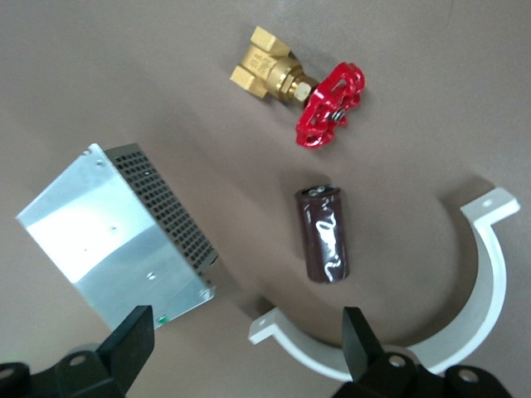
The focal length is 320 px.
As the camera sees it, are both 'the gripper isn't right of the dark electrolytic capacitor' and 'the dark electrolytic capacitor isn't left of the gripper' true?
Yes.
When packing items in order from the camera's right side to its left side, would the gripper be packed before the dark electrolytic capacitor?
No.
